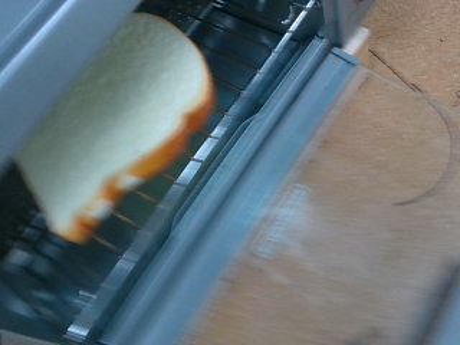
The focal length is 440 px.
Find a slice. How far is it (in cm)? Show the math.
Position in the image: (127, 117)
Endpoints: (45, 213), (190, 42)
Size in pixels = sqrt((190 - 45)**2 + (213 - 42)**2) = 224 px
Physical size ~ 13.4 cm
Distance from the camera = focal length * physical size / size in pixels = 440 * 13.4 / 224 = 26.3 cm
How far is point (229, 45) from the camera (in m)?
0.38
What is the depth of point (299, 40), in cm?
34.5
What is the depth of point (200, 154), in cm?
26.9
